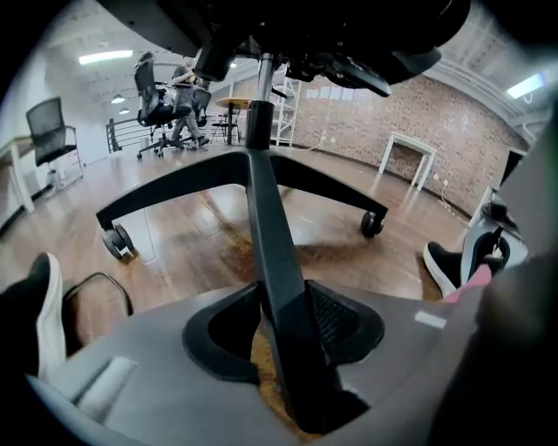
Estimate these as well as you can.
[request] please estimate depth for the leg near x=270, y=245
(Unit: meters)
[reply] approximately 0.104 meters
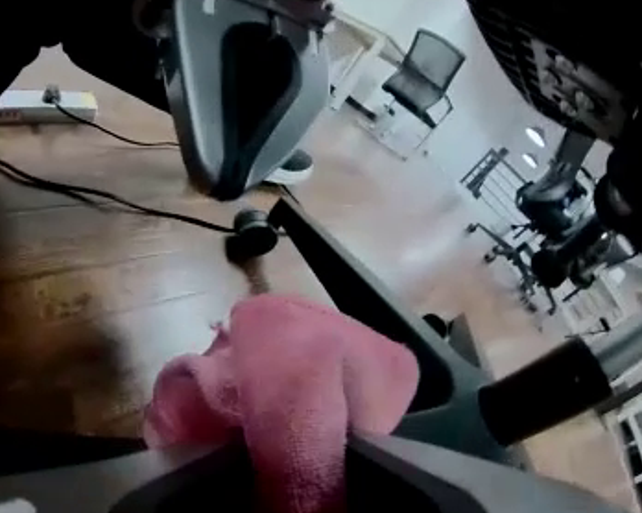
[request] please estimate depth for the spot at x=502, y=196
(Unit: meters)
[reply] approximately 4.085 meters
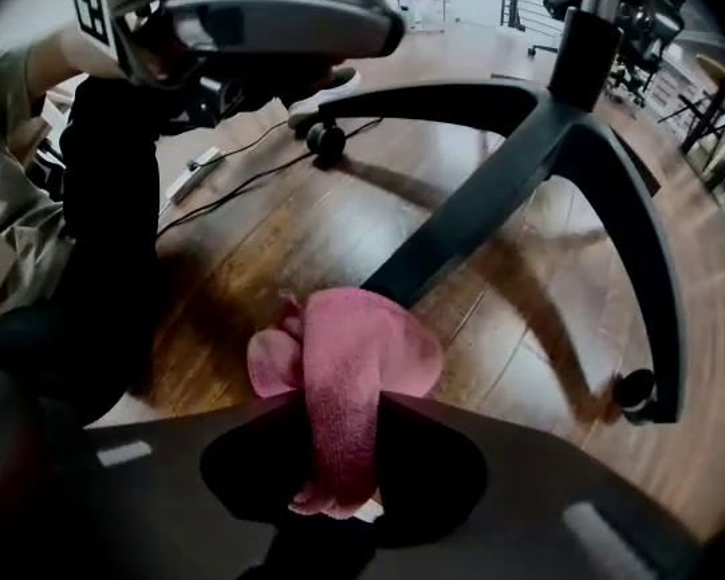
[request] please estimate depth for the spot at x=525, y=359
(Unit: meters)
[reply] approximately 0.185 meters
